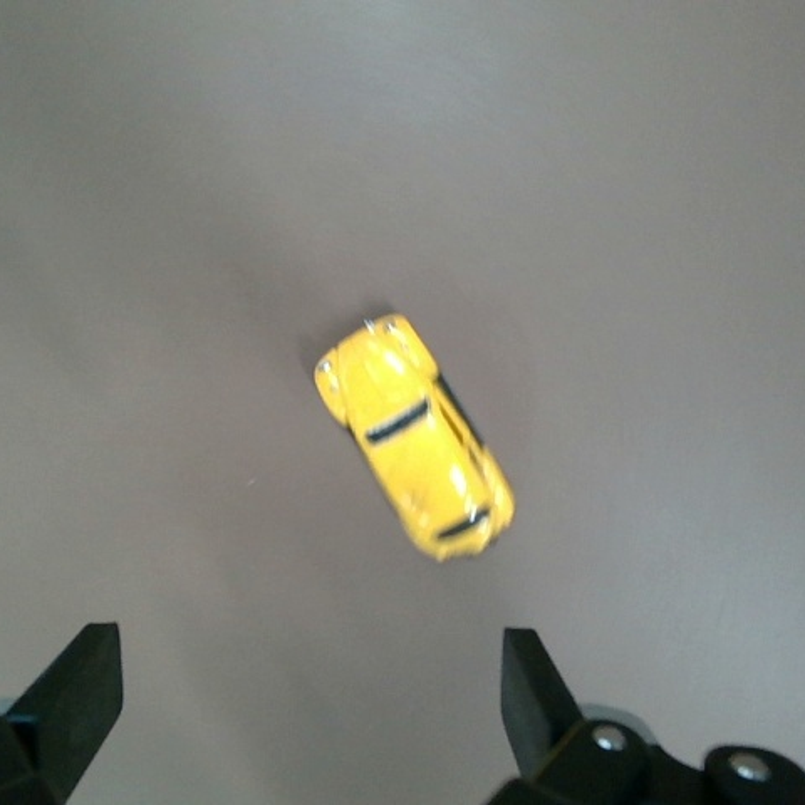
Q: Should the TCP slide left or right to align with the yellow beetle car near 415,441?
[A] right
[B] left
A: [A] right
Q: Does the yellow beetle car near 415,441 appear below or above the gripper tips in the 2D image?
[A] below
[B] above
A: [B] above
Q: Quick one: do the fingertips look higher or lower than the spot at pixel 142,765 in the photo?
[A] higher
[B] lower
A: [A] higher
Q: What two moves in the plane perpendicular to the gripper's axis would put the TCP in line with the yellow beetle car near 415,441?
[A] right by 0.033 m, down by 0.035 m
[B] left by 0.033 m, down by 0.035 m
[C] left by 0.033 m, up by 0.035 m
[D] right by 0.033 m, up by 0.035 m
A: [D] right by 0.033 m, up by 0.035 m
